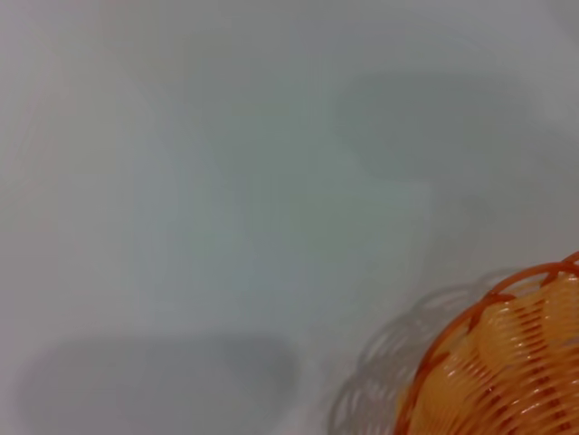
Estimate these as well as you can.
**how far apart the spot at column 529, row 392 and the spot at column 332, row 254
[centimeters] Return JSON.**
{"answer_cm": 9.6}

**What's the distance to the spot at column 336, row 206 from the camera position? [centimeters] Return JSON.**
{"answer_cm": 26.2}

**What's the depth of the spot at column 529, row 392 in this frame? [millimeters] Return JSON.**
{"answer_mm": 216}

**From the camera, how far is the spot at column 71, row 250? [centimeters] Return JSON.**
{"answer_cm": 24.4}

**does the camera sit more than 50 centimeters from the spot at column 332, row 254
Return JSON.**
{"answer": false}

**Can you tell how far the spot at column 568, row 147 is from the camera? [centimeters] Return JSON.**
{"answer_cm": 28.6}

